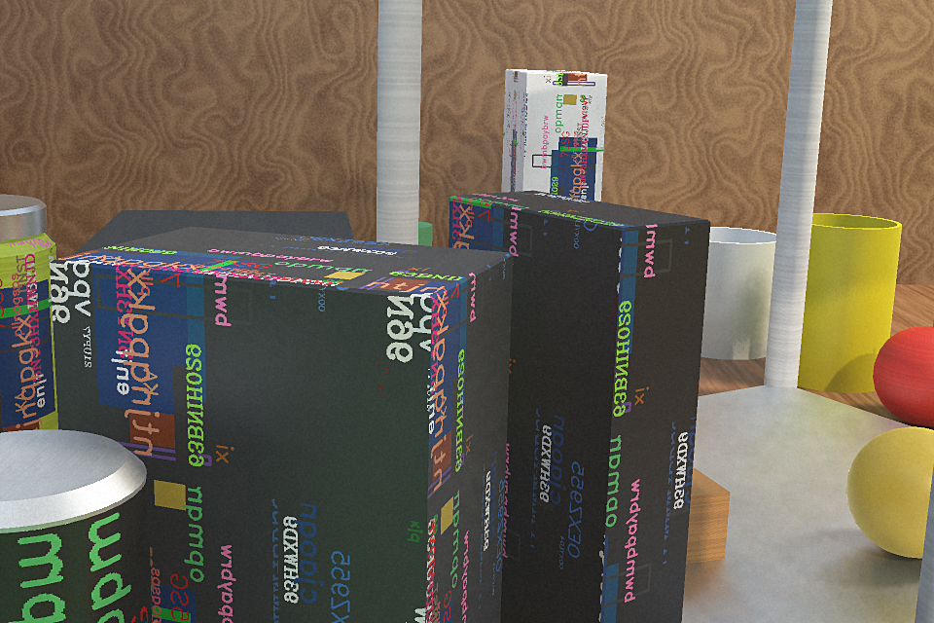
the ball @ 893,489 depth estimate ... 48.5 cm
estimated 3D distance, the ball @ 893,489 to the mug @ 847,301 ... 32.2 cm
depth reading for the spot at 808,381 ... 80.7 cm
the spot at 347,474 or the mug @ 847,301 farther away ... the mug @ 847,301
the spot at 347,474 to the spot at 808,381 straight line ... 60.0 cm
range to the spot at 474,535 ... 30.3 cm
